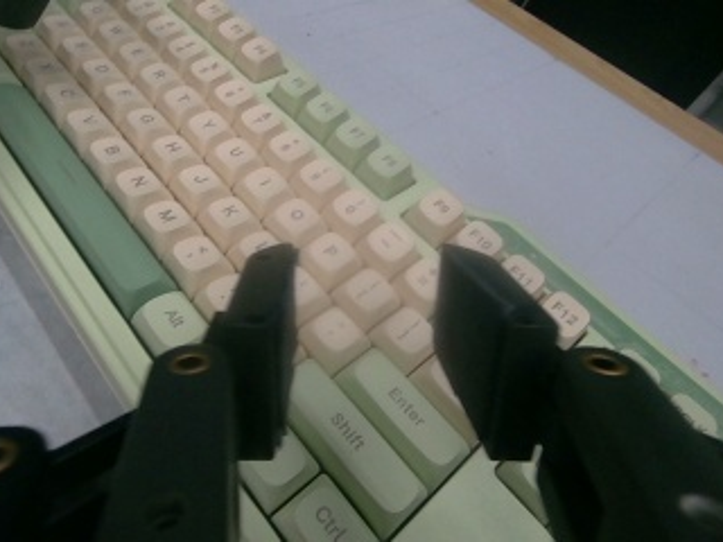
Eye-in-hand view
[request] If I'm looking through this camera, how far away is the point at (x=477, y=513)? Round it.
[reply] Estimated at 13 centimeters.
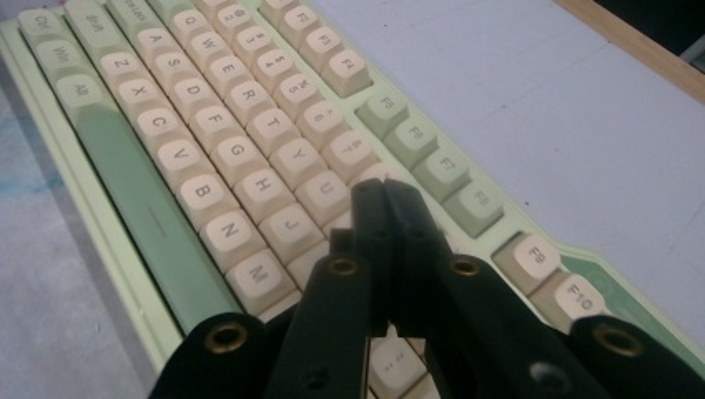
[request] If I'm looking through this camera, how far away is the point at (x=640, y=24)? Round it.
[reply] Estimated at 128 centimeters.
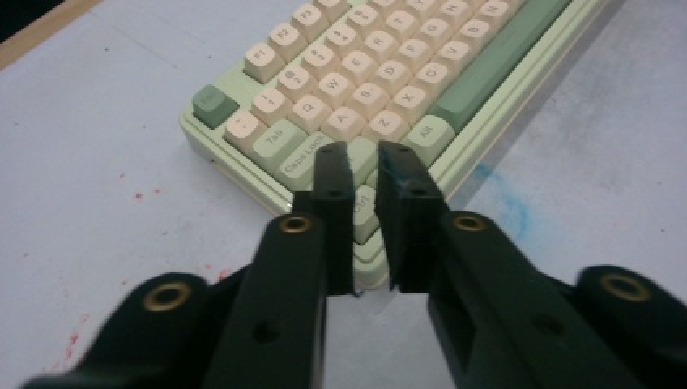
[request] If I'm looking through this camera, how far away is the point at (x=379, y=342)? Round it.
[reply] Estimated at 15 centimeters.
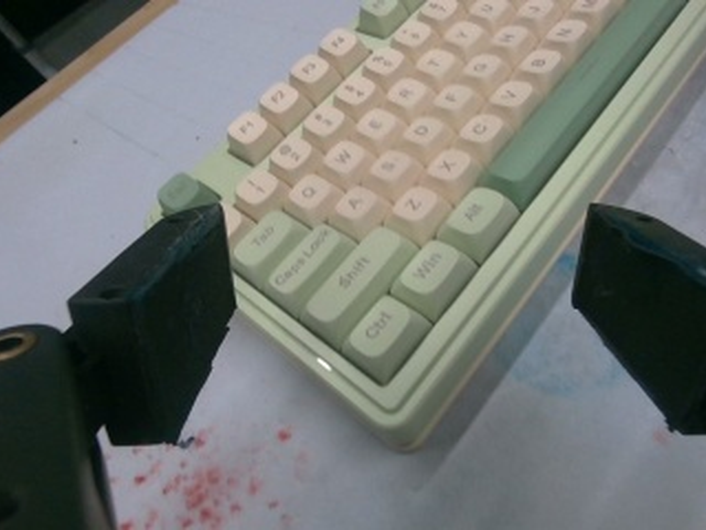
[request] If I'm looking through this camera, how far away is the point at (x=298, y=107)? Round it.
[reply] Estimated at 20 centimeters.
